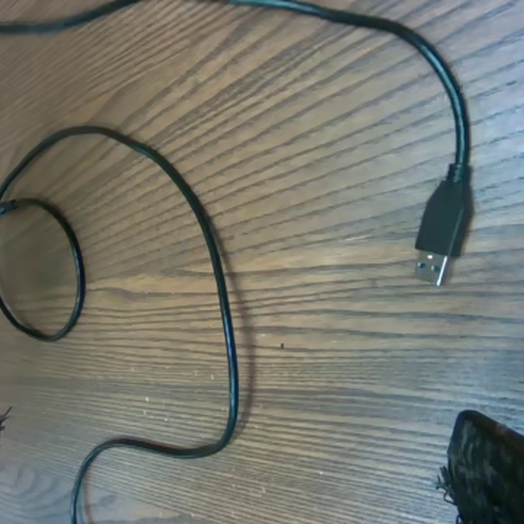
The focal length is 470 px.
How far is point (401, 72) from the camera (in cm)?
19.8
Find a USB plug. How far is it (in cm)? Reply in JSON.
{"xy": [449, 210], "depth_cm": 19.2}
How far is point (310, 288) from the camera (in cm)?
23.7
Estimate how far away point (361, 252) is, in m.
0.22
